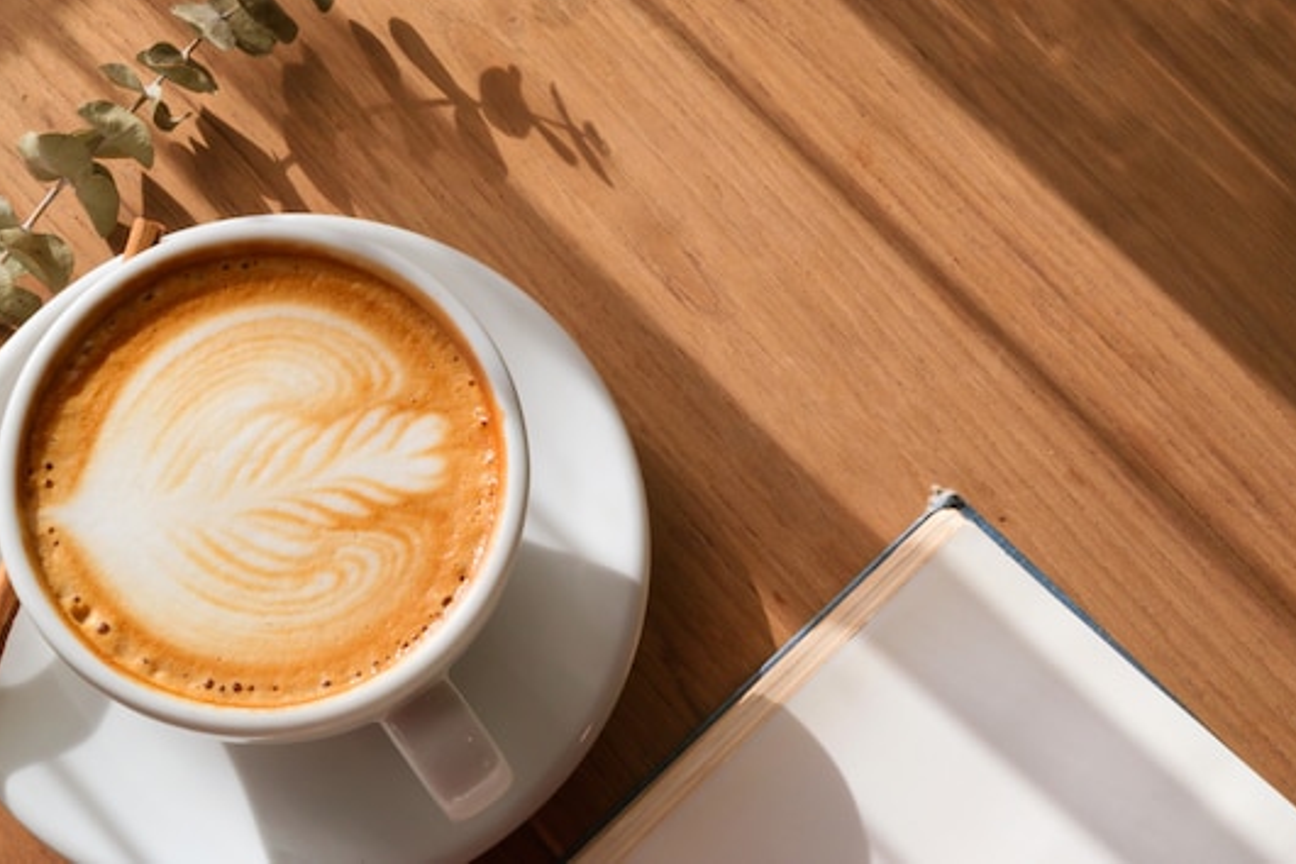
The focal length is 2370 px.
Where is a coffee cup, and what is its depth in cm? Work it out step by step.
Position in the image: (272, 494)
Opposite edges: (106, 274), (496, 796)
Size in the image = sqrt((496 - 106)**2 + (796 - 274)**2) = 652 px
Real size ~ 13.8 cm
Depth = focal length * real size / size in the image = 2370 * 13.8 / 652 = 50.2 cm
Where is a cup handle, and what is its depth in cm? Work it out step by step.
Position in the image: (450, 750)
Opposite edges: (413, 699), (489, 806)
Size in the image = sqrt((489 - 413)**2 + (806 - 699)**2) = 131 px
Real size ~ 2.7 cm
Depth = focal length * real size / size in the image = 2370 * 2.7 / 131 = 48.8 cm
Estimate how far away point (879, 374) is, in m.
0.576
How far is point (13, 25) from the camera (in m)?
0.585
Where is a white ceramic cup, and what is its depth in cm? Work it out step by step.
Position in the image: (399, 684)
Opposite edges: (115, 264), (477, 811)
Size in the image = sqrt((477 - 115)**2 + (811 - 264)**2) = 656 px
Real size ~ 13.4 cm
Depth = focal length * real size / size in the image = 2370 * 13.4 / 656 = 48.4 cm
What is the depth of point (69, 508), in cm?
49.7
